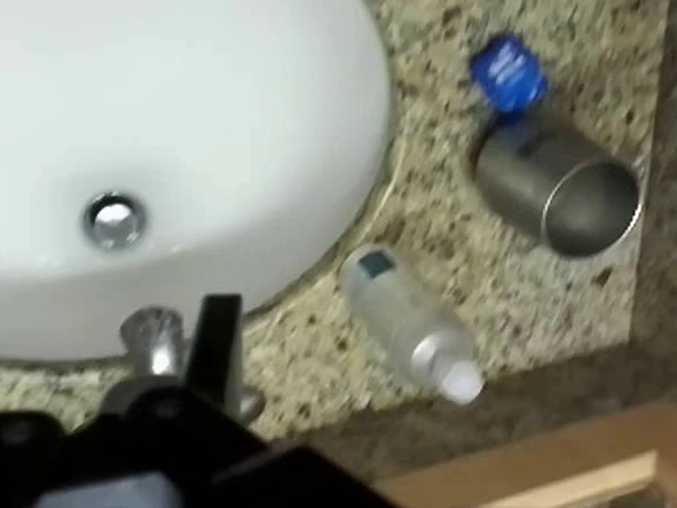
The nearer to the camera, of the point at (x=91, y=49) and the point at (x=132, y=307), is the point at (x=91, y=49).
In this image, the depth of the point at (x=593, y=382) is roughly 75.3 cm.
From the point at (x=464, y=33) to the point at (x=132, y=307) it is 31.9 cm.
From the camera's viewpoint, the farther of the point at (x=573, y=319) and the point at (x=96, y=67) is the point at (x=573, y=319).
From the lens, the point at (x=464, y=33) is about 61.1 cm away.
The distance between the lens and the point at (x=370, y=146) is 63.4 cm.
